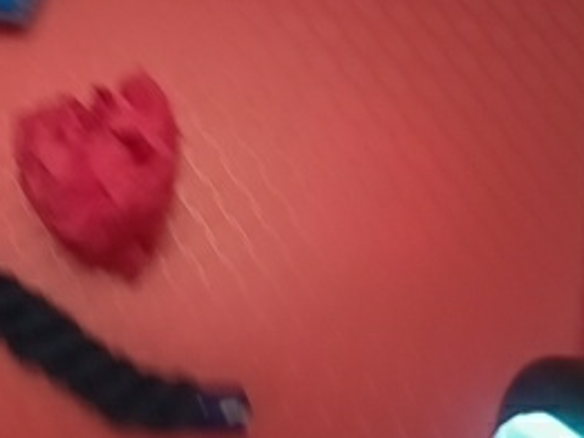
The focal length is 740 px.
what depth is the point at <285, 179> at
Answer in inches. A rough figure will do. About 9 in.
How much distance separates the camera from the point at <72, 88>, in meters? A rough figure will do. About 0.22 m.
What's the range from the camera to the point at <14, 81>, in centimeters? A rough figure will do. About 22 cm.
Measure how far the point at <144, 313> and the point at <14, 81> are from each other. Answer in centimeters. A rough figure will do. About 8 cm.
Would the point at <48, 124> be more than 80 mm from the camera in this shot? Yes.
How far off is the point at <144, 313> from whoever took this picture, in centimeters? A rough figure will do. About 21 cm.
